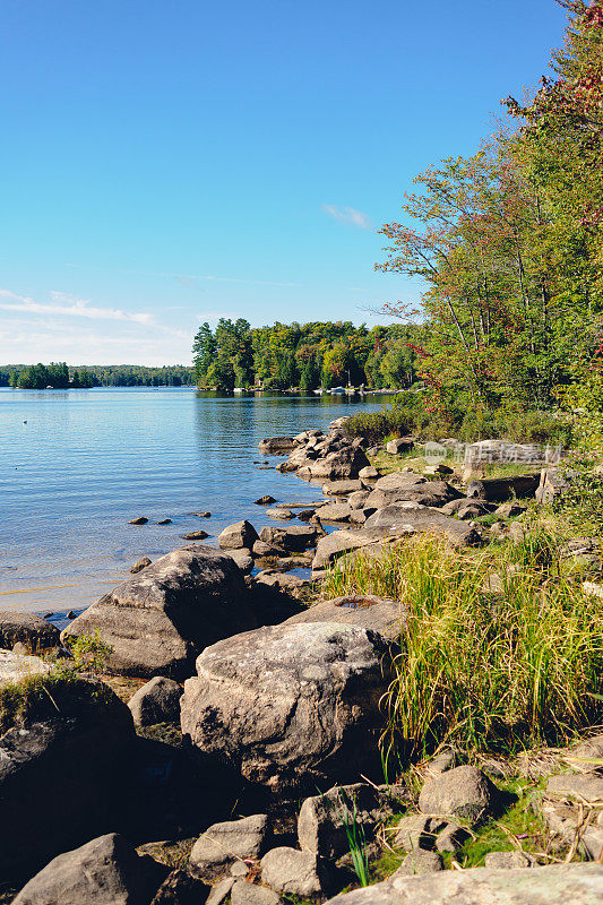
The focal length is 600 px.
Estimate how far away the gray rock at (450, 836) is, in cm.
400.0
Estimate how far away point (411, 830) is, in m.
4.160
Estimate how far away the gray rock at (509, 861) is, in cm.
363.9
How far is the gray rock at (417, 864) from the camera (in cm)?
378.3
